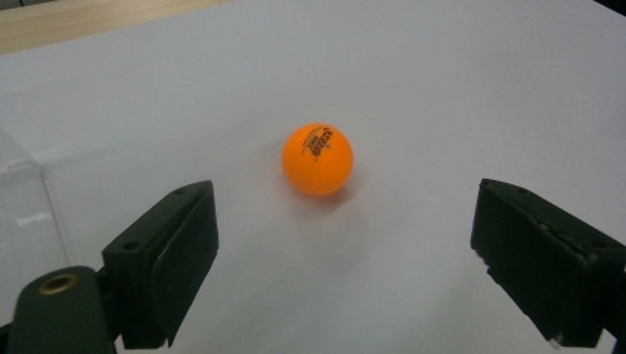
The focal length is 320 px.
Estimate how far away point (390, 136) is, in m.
0.225
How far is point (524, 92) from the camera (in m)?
0.270
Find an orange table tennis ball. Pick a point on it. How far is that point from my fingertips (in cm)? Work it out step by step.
Where the fingertips would meet: pixel (340, 198), depth ~ 11.4 cm
Orange table tennis ball: pixel (318, 161), depth ~ 16.1 cm
Forward = object depth - fingertip depth = 16.1 - 11.4 = 4.7 cm
Right of the fingertips ~ -0.7 cm
Down from the fingertips ~ -1.5 cm
Total distance = sqrt(forward**2 + right**2 + down**2) = sqrt(4.7**2 + (-0.7)**2 + (-1.5)**2) = 5.0 cm
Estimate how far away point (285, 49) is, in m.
0.265
